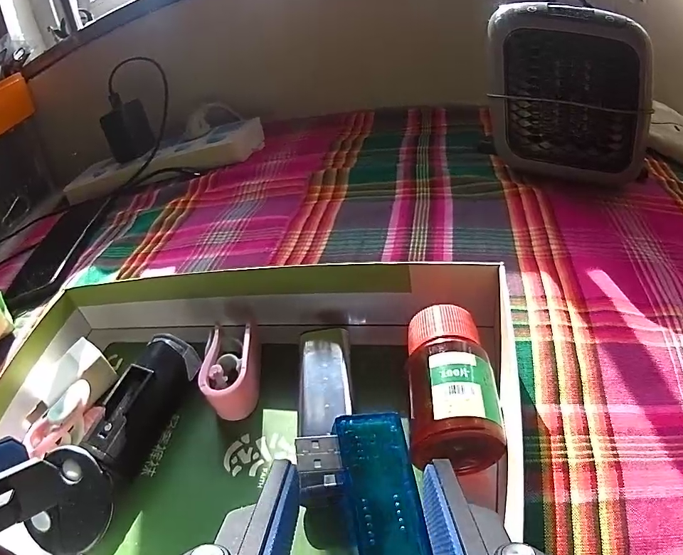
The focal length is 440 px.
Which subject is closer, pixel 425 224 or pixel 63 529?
pixel 63 529

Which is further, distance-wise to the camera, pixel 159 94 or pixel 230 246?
pixel 159 94

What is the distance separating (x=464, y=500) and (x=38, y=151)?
29.01 inches

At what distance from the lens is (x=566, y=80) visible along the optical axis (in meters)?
0.245

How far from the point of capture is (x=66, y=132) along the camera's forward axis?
0.542 meters

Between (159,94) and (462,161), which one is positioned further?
(159,94)

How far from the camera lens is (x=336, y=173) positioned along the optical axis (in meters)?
0.339

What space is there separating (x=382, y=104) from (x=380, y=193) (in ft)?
0.710

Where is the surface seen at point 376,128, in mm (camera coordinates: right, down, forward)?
(34, -154, 430)

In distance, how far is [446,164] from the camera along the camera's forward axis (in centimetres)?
33.3

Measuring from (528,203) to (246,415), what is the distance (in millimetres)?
213

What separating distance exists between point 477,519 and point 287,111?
49.5 centimetres

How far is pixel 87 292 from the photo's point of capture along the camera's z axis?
0.224 meters

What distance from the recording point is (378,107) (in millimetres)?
476

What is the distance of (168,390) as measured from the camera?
17.3cm

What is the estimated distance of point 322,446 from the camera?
0.129 metres

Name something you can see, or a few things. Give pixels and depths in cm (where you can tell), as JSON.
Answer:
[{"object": "blue see-through USB stick", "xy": [382, 497]}, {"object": "red-capped bottle", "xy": [453, 383], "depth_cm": 12.7}]

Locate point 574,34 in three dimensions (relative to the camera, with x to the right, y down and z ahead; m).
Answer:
(0.145, -0.167, 0.224)
